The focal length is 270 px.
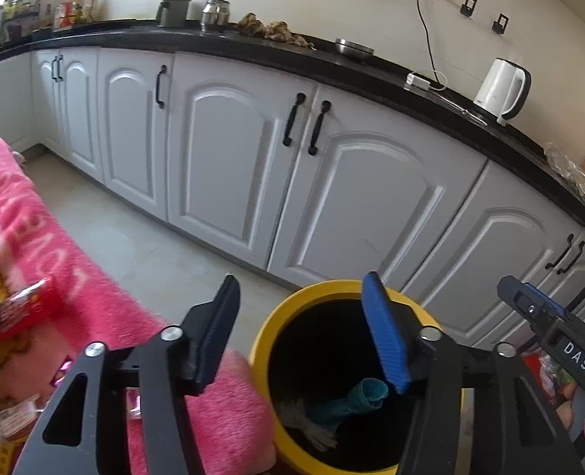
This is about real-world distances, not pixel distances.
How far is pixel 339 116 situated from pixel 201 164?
1.348ft

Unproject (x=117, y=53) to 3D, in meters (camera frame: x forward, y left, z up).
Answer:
(0.580, 0.565, 0.565)

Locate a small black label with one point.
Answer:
[578,356]

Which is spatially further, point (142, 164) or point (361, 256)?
point (142, 164)

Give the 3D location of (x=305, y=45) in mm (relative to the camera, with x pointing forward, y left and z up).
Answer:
(784, -45, 669)

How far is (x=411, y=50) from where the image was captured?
2.530 feet

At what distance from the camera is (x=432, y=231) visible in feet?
1.95

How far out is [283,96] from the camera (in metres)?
0.53

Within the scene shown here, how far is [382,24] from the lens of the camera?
750mm

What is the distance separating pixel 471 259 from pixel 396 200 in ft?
0.89

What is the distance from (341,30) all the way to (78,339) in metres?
1.15

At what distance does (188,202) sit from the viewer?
82.8 centimetres

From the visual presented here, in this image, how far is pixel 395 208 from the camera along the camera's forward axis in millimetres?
598

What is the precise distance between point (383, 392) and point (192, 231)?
30.41 inches

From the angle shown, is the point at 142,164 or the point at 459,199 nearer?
the point at 459,199

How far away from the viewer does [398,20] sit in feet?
2.35

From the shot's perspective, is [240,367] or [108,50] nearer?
[240,367]

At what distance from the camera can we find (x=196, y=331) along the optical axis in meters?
0.09
